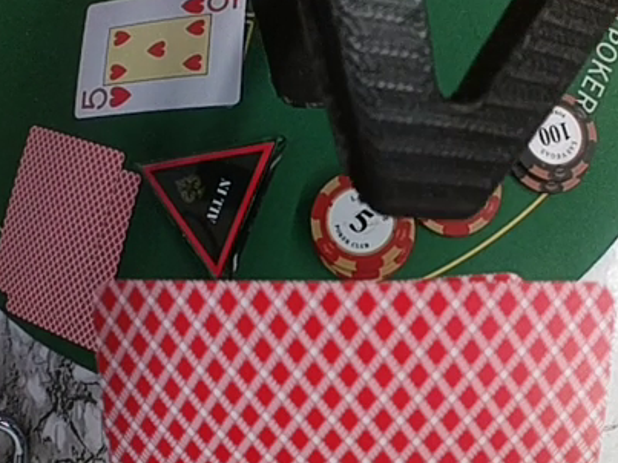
<question>What's farther from the viewpoint: point (505, 331) or point (203, 57)? Answer in a sentence.</question>
<answer>Looking at point (505, 331) and point (203, 57), the one further back is point (203, 57).</answer>
<question>Report the depth value at the dark triangular marker @ (210, 195). Answer in a sentence.</question>
<answer>The z-distance from the camera to the dark triangular marker @ (210, 195) is 21.6 centimeters.</answer>
<question>From point (193, 200), how far is the dark triangular marker @ (210, 195)? Answer in a sentence.</question>
<answer>distance from point (193, 200) to the dark triangular marker @ (210, 195) is roughly 0.8 centimeters</answer>
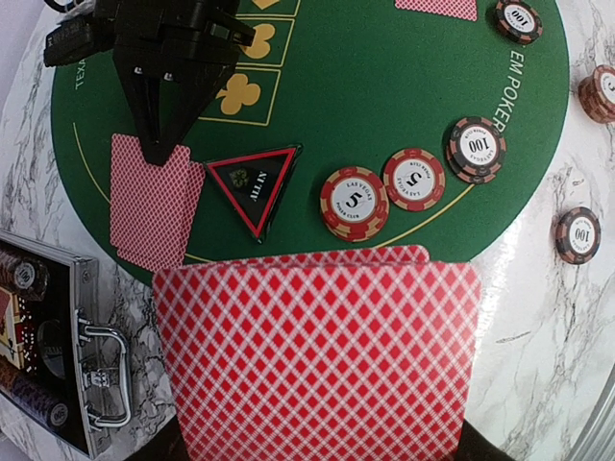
<question>What's farther from the viewpoint: point (487, 307) or point (437, 390)? Answer in a sentence.</question>
<answer>Looking at point (487, 307) and point (437, 390), the one further back is point (487, 307).</answer>
<question>Report the depth value at the dark triangular marker @ (254, 188). Answer in a sentence.</question>
<answer>The z-distance from the camera to the dark triangular marker @ (254, 188) is 20.1 centimeters.</answer>
<question>From the dark triangular marker @ (254, 188), how far is point (437, 390)? Answer in a sentence.</question>
<answer>distance from the dark triangular marker @ (254, 188) to point (437, 390) is roughly 17.0 centimeters</answer>
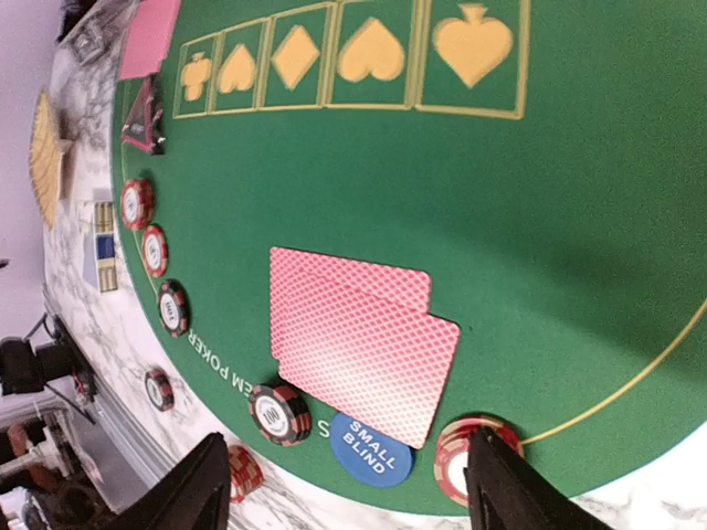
<question>What's farther from the viewpoint: the dark chip @ (278, 413) or point (50, 367)? Answer in a sentence.</question>
<answer>Looking at the dark chip @ (278, 413) and point (50, 367), the one further back is point (50, 367).</answer>
<question>Report the depth value at point (295, 460). Answer in a sentence.</question>
<answer>The z-distance from the camera to point (295, 460) is 21.4 centimeters.</answer>
<question>From the dark chip @ (278, 413), how far is the blue disc @ (370, 451)? Answer in a sentence.</question>
<answer>distance from the dark chip @ (278, 413) to the blue disc @ (370, 451) is roughly 5.7 centimeters</answer>
